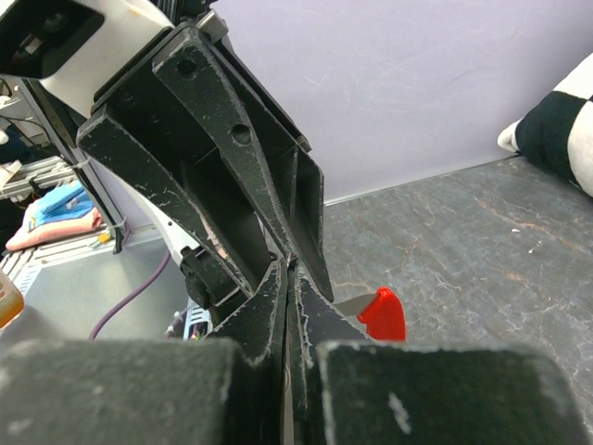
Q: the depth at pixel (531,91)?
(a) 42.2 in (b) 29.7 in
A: (b)
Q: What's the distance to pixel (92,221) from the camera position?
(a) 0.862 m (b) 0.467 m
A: (a)
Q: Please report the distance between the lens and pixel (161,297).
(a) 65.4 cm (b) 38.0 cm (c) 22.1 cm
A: (a)
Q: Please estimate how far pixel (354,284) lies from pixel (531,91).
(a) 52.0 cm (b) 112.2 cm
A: (a)
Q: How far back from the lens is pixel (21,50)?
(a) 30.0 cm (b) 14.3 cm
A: (b)
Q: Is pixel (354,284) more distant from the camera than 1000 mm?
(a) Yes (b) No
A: (b)
